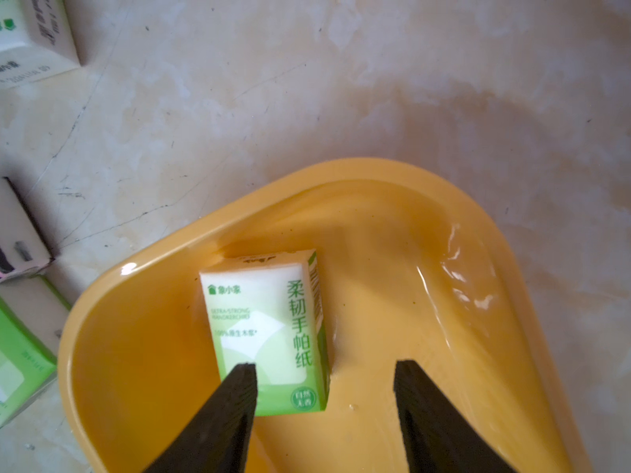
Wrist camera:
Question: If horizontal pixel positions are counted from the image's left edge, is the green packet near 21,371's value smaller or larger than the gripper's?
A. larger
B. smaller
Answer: B

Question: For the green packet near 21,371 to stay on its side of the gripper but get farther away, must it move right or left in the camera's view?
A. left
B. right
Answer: A

